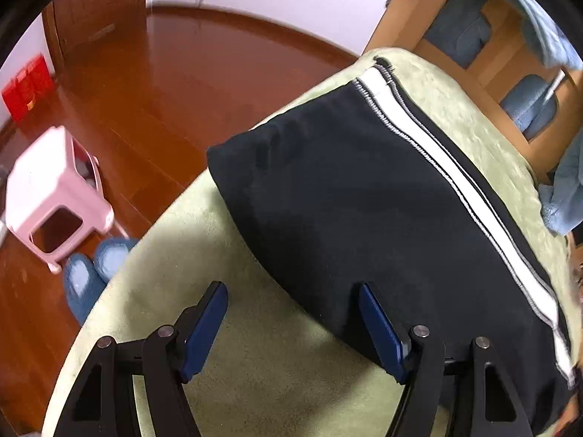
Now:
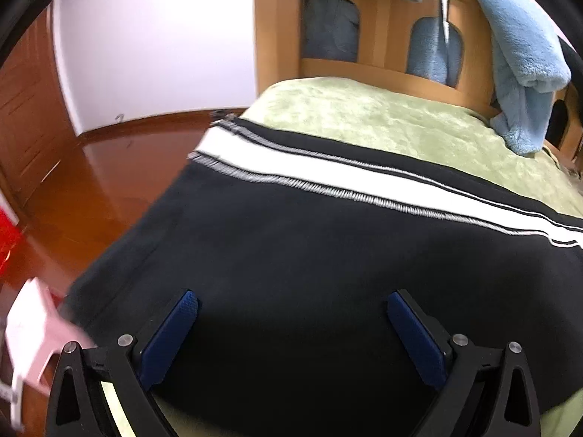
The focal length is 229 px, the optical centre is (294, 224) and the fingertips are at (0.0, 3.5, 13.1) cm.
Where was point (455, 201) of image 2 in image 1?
[497, 230]
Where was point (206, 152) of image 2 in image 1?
[365, 84]
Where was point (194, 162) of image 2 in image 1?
[354, 87]
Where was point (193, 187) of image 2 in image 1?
[350, 108]
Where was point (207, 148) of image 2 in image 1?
[366, 82]
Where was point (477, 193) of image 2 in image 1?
[512, 234]
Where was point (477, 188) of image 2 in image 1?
[513, 231]
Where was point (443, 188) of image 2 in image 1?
[495, 216]
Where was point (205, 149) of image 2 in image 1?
[365, 81]
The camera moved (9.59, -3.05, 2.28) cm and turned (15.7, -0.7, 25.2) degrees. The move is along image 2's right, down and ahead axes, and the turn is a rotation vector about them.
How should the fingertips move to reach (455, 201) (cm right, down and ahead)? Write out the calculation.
In image 1: (497, 230)
Lens distortion: too large to triangulate
Depth by eye ≈ 18.3 cm
Right of the camera ≈ 15.7 cm
Down from the camera ≈ -2.3 cm
From the fingertips = (right, down, depth) - fingertips = (15.7, -2.3, 18.3) - (0.0, 3.5, 13.1) = (15.7, -5.8, 5.2) cm
Would the fingertips close on that exact spot? no
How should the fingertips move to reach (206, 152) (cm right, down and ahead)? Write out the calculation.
In image 1: (365, 84)
Lens distortion: large, but it has little effect on this depth
Without the rotation = (365, 84) rotated by (-15.7, 0.7, -25.2) degrees = (313, 143)
Shift in x = 313 - 206 = 107 px
Pixels from centre = 313 - 294 = 19 px
Depth = (focal length * move right - pixels from centre * move ahead) / shift = (229 * 9.59 - 19 * 2.28) / 107 = (2196.11 - 43.32) / 107 = 2152.79 / 107 = 20.1 cm
Right of the camera ≈ -8.5 cm
Down from the camera ≈ -7.0 cm
From the fingertips = (right, down, depth) - fingertips = (-8.5, -7.0, 20.1) - (0.0, 3.5, 13.1) = (-8.5, -10.5, 7.0) cm
Would the fingertips close on that exact spot? no
